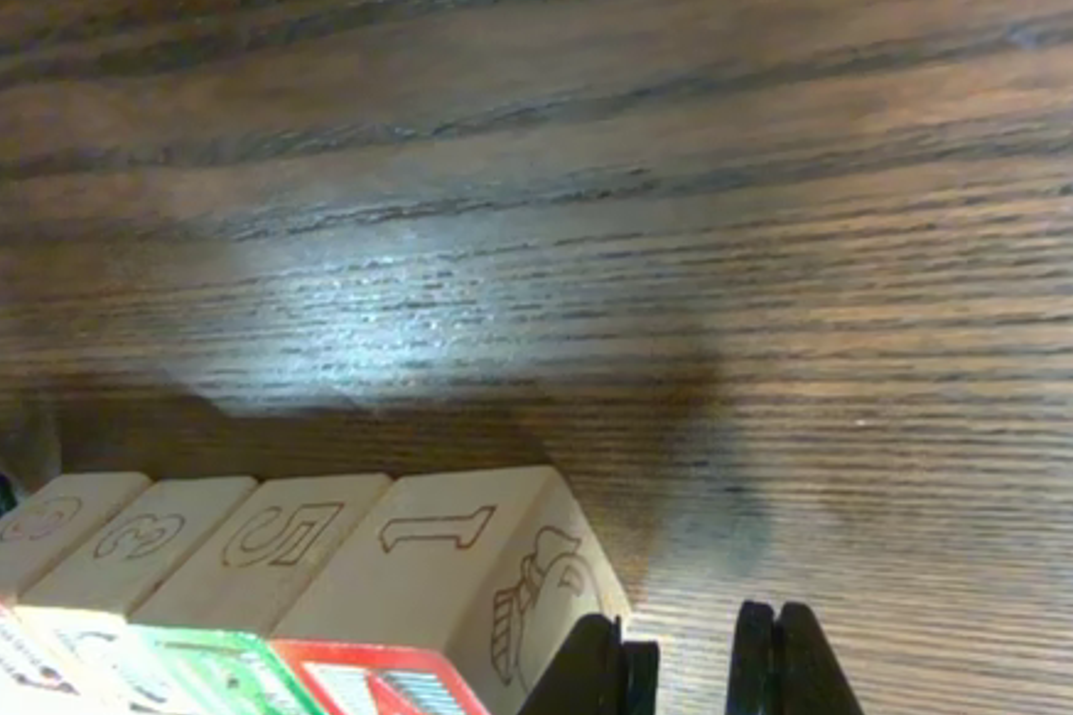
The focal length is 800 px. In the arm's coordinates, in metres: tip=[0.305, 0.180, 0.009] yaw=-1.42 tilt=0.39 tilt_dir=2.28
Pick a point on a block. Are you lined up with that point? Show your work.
Block: pixel (421, 635)
Where the gripper would land: (683, 548)
Offset right in the image ≈ -0.022 m
Offset up in the image ≈ 0.010 m (measured in the arm's xy plane; from this camera angle, the point appears below the landing spot)
Image right, in the arm's axes = (cos(yaw), sin(yaw)) = (cos(-1.42), sin(-1.42)) = (0.150, -0.989)
Image up, in the arm's axes = (-sin(yaw), cos(yaw)) = (0.989, 0.150)
Move = offset right × image right + offset up × image up = -0.022 × (0.150, -0.989) + 0.010 × (0.989, 0.150) = (0.007, 0.023) m
Goal = tip + move = (0.305, 0.180) + (0.007, 0.023) = (0.312, 0.203) m
Distance to move = √(0.007² + 0.023²) = 0.024 m
Lined up (within 0.02 m)? 0.024 ≥ 0.02, so no
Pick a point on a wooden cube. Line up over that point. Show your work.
Wooden cube: pixel (84, 600)
Where the gripper would land: (683, 548)
Offset right in the image ≈ -0.079 m
Offset up in the image ≈ -0.009 m
Image right, in the arm's axes = (cos(yaw), sin(yaw)) = (cos(-1.42), sin(-1.42)) = (0.150, -0.989)
Image up, in the arm's axes = (-sin(yaw), cos(yaw)) = (0.989, 0.150)
Move = offset right × image right + offset up × image up = -0.079 × (0.150, -0.989) + (-0.009) × (0.989, 0.150) = (-0.021, 0.077) m
Goal = tip + move = (0.305, 0.180) + (-0.021, 0.077) = (0.284, 0.257) m
Distance to move = √((-0.021)² + 0.077²) = 0.080 m
Lined up to begin with (within 0.02 m)? 0.080 ≥ 0.02, so no
